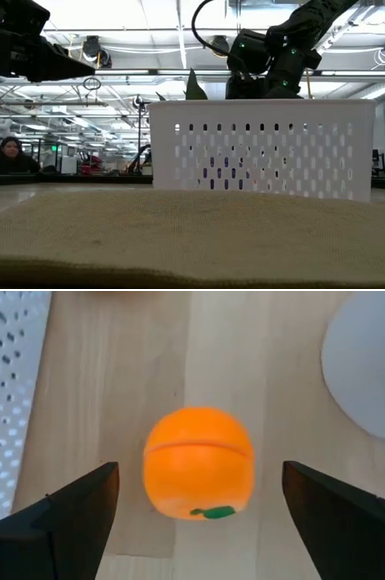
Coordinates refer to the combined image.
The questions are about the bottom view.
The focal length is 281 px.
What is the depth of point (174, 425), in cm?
12.5
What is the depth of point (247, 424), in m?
0.161
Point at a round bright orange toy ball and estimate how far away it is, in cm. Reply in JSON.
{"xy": [199, 462], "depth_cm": 11.5}
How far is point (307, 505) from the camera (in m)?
0.087
